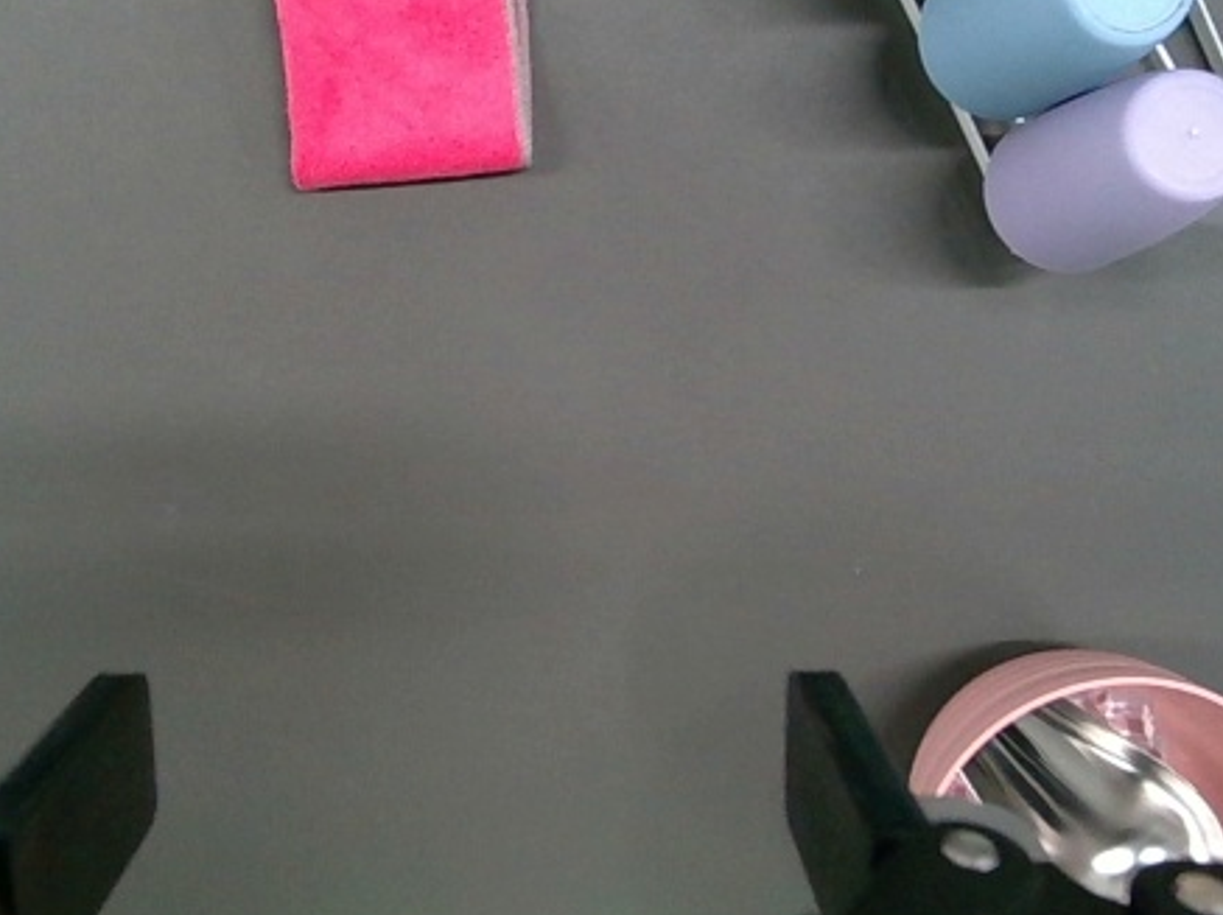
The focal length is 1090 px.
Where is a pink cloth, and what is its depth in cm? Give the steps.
Position in the image: (404, 37)
Endpoints: (287, 67), (524, 46)
Size in pixels = √((524 − 287)² + (67 − 46)²) = 238 px
Real size ≈ 11.8 cm
Distance = focal length × real size ÷ size in pixels = 1090 × 11.8 ÷ 238 = 54.0 cm
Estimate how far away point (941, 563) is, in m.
0.602
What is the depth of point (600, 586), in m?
0.607
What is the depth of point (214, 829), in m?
0.636
